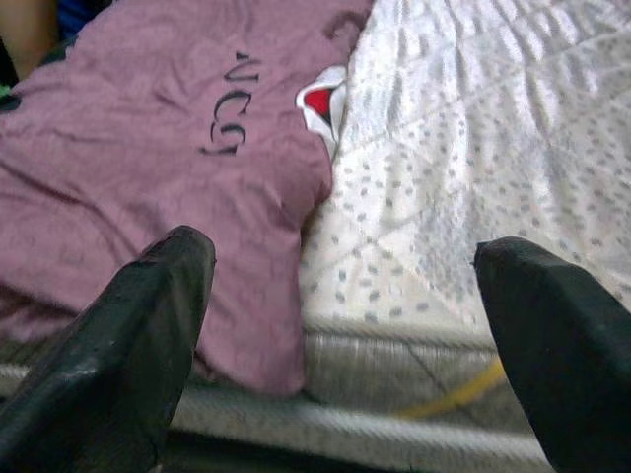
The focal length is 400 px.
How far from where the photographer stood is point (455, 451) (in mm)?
285

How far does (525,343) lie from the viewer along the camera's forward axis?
80mm

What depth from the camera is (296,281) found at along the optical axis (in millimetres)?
240

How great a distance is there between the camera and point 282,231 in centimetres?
24.4

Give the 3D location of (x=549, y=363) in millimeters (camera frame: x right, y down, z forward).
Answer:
(42, 23, 72)

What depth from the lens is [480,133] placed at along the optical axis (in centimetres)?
38.0

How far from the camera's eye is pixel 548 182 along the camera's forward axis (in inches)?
12.99

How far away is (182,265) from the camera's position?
79 mm

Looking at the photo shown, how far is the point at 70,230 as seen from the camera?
274mm

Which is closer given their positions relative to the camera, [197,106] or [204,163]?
[204,163]

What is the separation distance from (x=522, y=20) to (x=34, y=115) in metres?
0.598

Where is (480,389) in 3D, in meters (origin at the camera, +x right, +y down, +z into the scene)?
(0.100, 0.096, 0.243)

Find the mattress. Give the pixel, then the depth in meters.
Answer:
(474,197), 0.323 meters

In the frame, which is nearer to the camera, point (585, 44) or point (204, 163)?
point (204, 163)

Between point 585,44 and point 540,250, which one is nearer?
point 540,250

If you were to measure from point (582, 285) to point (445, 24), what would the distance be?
1.896 ft

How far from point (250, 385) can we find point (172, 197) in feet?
0.412

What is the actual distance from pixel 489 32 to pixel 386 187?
0.340 m
